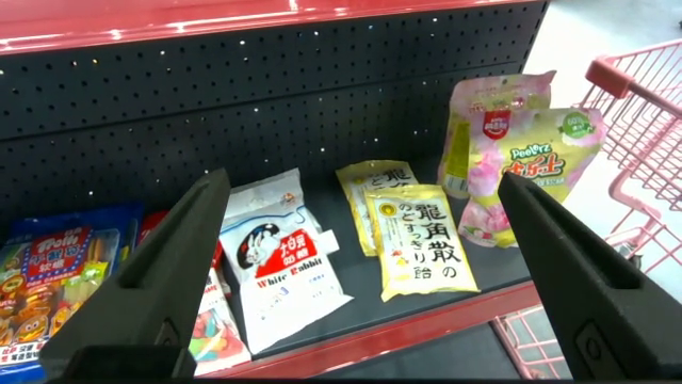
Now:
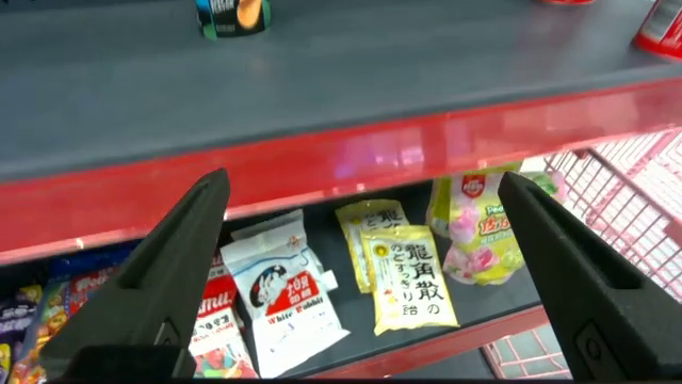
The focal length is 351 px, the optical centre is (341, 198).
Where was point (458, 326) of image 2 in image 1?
[478, 292]
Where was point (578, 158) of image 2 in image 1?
[615, 97]
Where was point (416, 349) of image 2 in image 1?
[429, 317]
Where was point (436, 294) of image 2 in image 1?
[452, 256]
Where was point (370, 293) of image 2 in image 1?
[376, 257]
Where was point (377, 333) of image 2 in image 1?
[385, 298]
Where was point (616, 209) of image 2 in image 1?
[664, 153]
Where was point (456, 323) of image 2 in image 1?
[476, 288]
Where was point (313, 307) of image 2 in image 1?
[311, 269]
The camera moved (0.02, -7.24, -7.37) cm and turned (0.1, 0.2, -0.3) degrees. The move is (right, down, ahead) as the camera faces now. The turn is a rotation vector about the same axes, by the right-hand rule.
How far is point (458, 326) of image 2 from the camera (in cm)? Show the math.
Same point in image 1: (478, 292)
Lens distortion: small
With the camera's turn undone = (478, 292) rotated by (-0.1, -0.2, 0.3) degrees = (476, 293)
Shift in y = 293 - 326 = -33 px
Pixels from centre = 293 - 198 = 95 px
Depth = (focal length * move down - pixels from centre * move ahead) / shift = (351 * (-7.24) - 95 * (-7.37)) / (-33) = (-2541.24 - (-700.15)) / (-33) = -1841.09 / (-33) = 55.8 cm
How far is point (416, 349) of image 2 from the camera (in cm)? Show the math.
Same point in image 1: (429, 317)
Lens distortion: small
With the camera's turn undone = (429, 317) rotated by (-0.1, -0.2, 0.3) degrees = (427, 318)
Shift in y = 318 - 349 = -31 px
Pixels from centre = 318 - 198 = 120 px
Depth = (focal length * move down - pixels from centre * move ahead) / shift = (351 * (-7.24) - 120 * (-7.37)) / (-31) = (-2541.24 - (-884.4)) / (-31) = -1656.84 / (-31) = 53.4 cm
